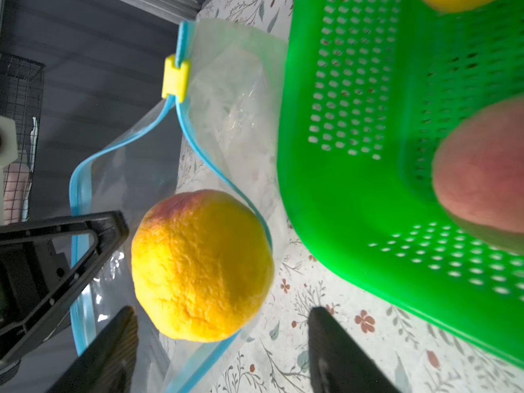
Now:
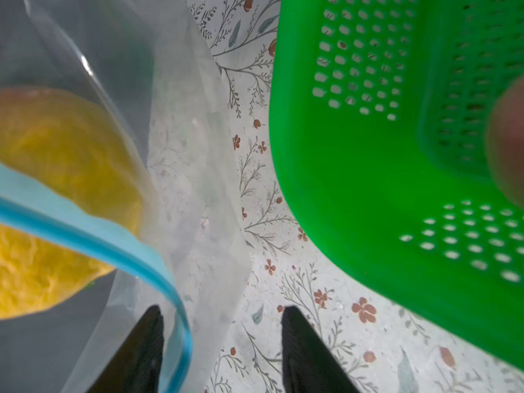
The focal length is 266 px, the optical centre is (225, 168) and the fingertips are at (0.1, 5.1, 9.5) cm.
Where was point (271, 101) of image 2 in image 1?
[278, 145]
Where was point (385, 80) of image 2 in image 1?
[369, 129]
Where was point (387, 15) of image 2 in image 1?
[366, 81]
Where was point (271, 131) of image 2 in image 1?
[278, 168]
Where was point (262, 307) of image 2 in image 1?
[278, 324]
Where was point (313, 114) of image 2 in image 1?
[309, 155]
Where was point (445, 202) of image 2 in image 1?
[415, 223]
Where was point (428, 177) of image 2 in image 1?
[407, 204]
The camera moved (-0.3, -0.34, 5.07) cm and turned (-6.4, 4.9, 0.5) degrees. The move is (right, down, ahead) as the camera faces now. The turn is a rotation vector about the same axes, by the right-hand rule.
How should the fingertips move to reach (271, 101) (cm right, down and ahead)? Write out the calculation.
Same point in image 1: (278, 145)
Lens distortion: small
Corrected for the turn = (278, 145) rotated by (6.4, -4.9, -0.5) degrees = (255, 115)
Parallax in x = 255 − 271 = -16 px
Pixels from centre = 255 − 225 = 30 px
Depth = (focal length × move right − pixels from centre × move ahead) / parallax = (266 × (-0.3) − 30 × 5.07) / (-16) = (-79.8 − 152.1) / (-16) = -231.9 / (-16) = 14.5 cm
Right of the camera ≈ 2.5 cm
Down from the camera ≈ -3.4 cm
Offset = (right, down, depth) − fingertips = (2.5, -3.4, 14.5) − (0.1, 5.1, 9.5) = (2.4, -8.5, 5.0) cm
If I closed now, would that point be between the fingertips? no
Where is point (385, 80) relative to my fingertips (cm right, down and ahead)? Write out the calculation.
Same point in image 1: (369, 129)
Lens distortion: small
Corrected for the turn = (369, 129) rotated by (6.4, -4.9, -0.5) degrees = (343, 99)
Parallax in x = 343 − 385 = -42 px
Pixels from centre = 343 − 225 = 118 px
Depth = (focal length × move right − pixels from centre × move ahead) / parallax = (266 × (-0.3) − 118 × 5.07) / (-42) = (-79.8 − 598.26) / (-42) = -678.06 / (-42) = 16.1 cm
Right of the camera ≈ 9.7 cm
Down from the camera ≈ -5.0 cm
Offset = (right, down, depth) − fingertips = (9.7, -5.0, 16.1) − (0.1, 5.1, 9.5) = (9.6, -10.1, 6.6) cm
If I closed now, would that point be between the fingertips? no
